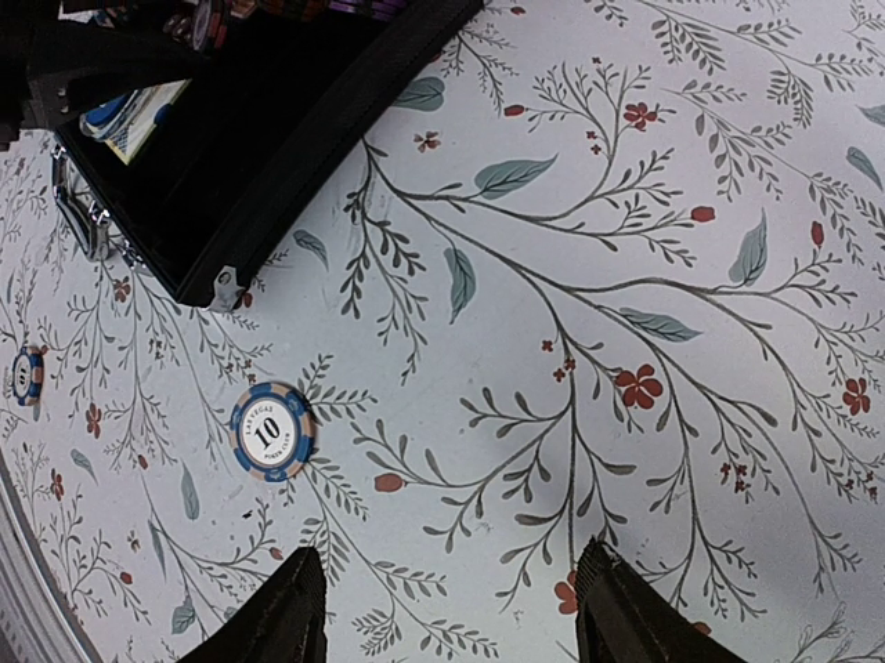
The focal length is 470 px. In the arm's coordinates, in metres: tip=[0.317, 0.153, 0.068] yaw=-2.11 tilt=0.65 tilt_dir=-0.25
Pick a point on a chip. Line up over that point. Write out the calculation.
Chip: pixel (271, 427)
Spot straight below the gripper: (490, 512)
Error right in the image ≈ -0.085 m
Error up in the image ≈ 0.031 m
Image right, in the arm's axes = (cos(yaw), sin(yaw)) = (cos(-2.11), sin(-2.11)) = (-0.513, -0.858)
Image up, in the arm's axes = (-sin(yaw), cos(yaw)) = (0.858, -0.513)
Move = error right · image right + error up · image up = -0.085 · (-0.513, -0.858) + 0.031 · (0.858, -0.513) = (0.070, 0.057) m
Target = tip + move = (0.317, 0.153) + (0.070, 0.057) = (0.387, 0.210) m
Distance to move = √(0.070² + 0.057²) = 0.090 m
Lined up to begin with (within 0.02 m)? 0.090 ≥ 0.02, so no
